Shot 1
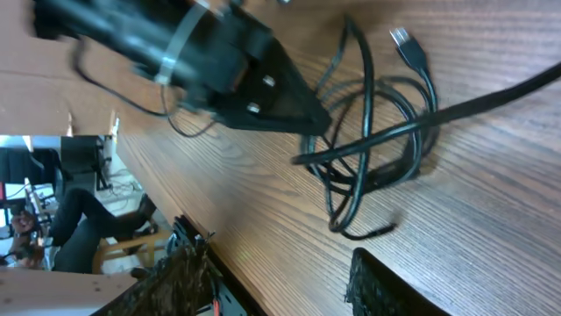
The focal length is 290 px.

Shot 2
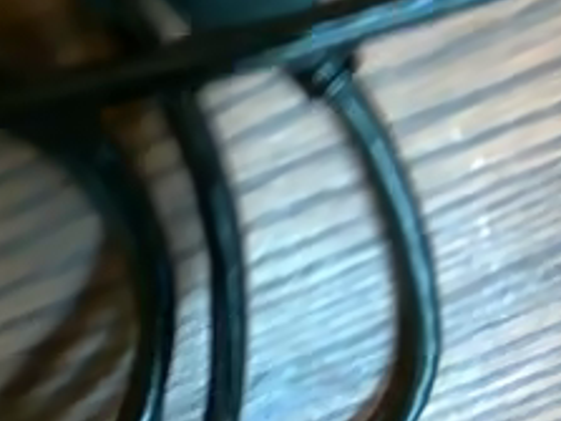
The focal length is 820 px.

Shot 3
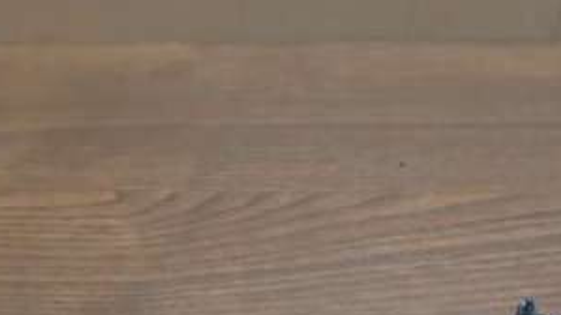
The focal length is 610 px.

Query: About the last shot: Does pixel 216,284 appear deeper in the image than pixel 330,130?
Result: no
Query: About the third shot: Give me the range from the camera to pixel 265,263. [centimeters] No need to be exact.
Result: around 35 centimetres
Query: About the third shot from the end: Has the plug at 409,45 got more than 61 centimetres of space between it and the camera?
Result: no
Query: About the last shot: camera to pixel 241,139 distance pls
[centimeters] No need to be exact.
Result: around 46 centimetres
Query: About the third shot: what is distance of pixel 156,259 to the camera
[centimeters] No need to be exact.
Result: around 35 centimetres
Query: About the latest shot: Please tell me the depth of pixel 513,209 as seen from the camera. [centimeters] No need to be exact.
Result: around 40 centimetres
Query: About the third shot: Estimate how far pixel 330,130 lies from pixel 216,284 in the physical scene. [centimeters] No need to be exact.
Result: around 18 centimetres
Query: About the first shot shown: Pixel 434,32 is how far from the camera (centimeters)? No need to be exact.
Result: around 24 centimetres
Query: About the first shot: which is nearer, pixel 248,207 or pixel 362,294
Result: pixel 362,294
